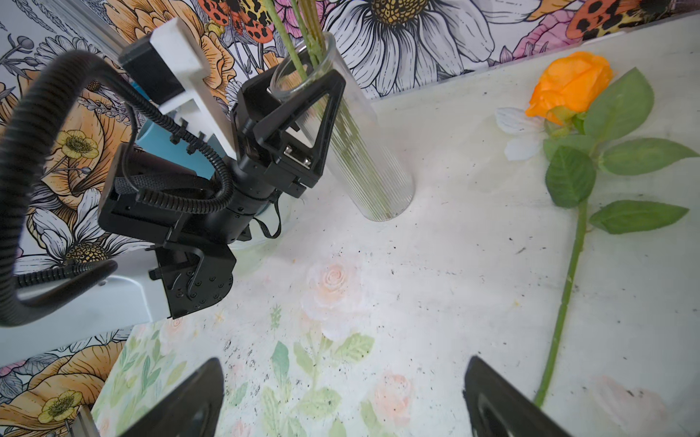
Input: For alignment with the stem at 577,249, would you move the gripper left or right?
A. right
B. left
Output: A.
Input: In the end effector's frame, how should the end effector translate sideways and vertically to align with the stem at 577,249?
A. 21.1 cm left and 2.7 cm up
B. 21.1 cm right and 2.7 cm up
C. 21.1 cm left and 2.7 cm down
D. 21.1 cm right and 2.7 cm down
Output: D.
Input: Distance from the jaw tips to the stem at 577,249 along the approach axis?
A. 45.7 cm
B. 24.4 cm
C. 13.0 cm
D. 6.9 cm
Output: C.
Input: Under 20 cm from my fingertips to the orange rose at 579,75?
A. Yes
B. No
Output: B.
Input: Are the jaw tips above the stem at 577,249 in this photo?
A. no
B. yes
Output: A.
